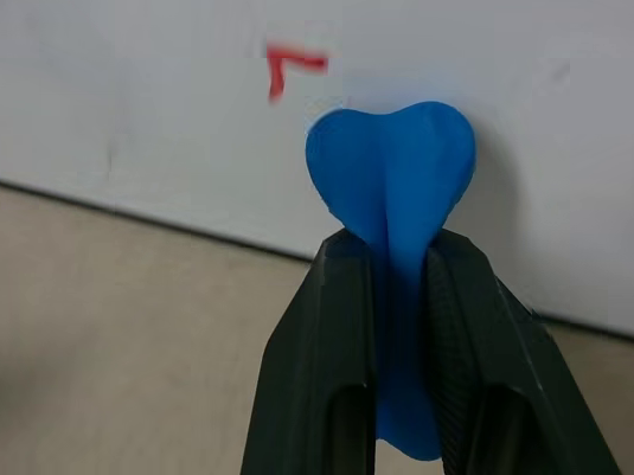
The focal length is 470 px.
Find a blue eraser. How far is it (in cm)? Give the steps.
Position in the image: (392, 166)
Opposite edges: (391, 113), (391, 442)
Apparent size = 442 - 113 = 329 px
Real size ~ 6.4 cm
Depth = focal length * real size / apparent size = 470 * 6.4 / 329 = 9.1 cm
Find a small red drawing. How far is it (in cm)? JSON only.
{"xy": [276, 58], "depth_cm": 10.4}
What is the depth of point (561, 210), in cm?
11.1
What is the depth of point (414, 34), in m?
0.092
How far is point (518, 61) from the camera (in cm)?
9.0
